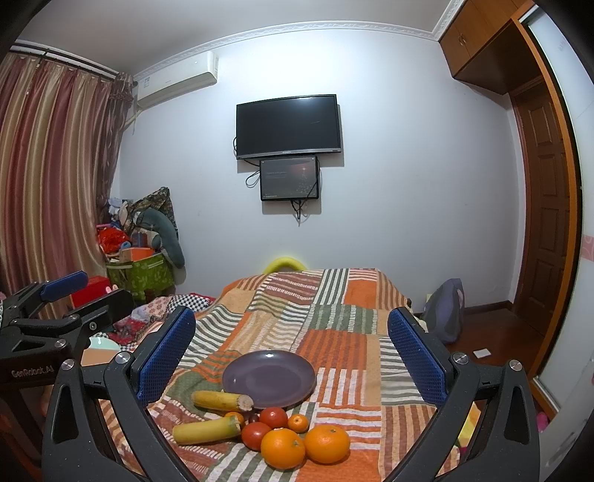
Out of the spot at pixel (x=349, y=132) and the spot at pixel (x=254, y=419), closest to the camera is the spot at pixel (x=254, y=419).
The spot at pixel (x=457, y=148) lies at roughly 1.28 metres from the camera.
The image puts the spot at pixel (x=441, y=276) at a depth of 1.47 metres.
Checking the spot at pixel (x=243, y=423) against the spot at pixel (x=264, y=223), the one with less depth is the spot at pixel (x=243, y=423).
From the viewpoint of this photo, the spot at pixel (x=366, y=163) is 1.43 metres away.
